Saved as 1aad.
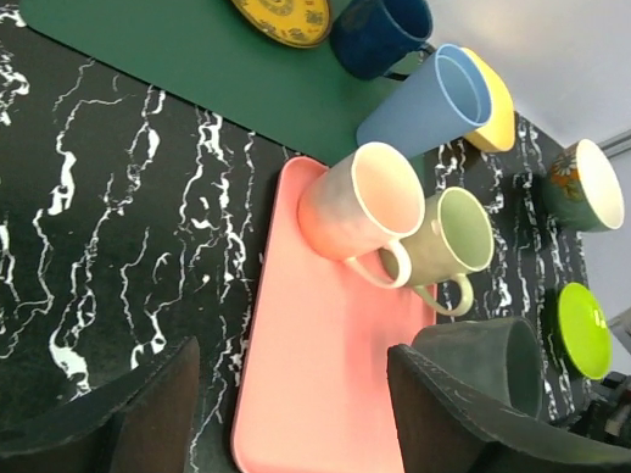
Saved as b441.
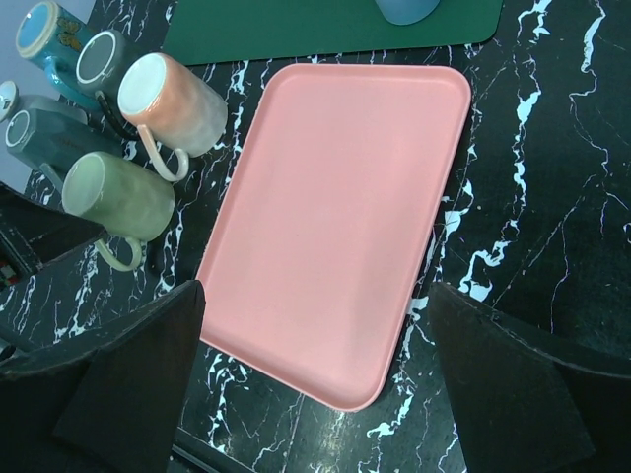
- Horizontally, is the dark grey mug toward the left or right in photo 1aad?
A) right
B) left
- A
